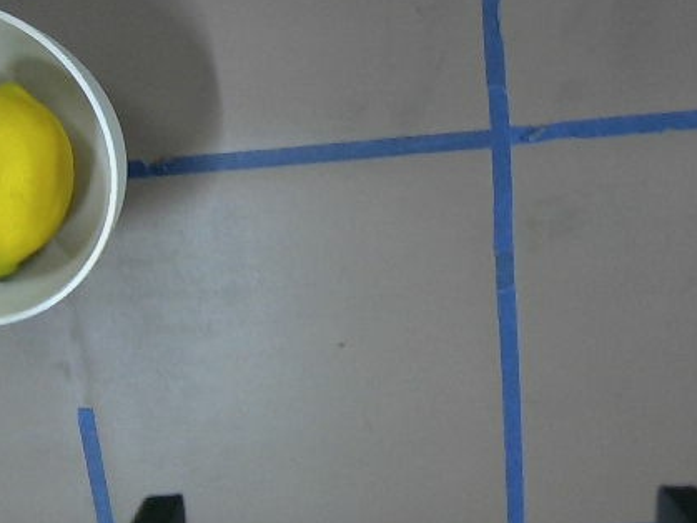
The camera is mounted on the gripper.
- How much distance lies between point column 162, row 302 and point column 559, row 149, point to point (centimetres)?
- 23.3 cm
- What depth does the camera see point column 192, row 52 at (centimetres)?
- 39.9 cm
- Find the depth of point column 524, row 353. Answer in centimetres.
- 43.4 cm
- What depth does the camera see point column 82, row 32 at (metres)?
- 0.400 m
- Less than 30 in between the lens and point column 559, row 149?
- Yes
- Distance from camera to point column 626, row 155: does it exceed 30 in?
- No
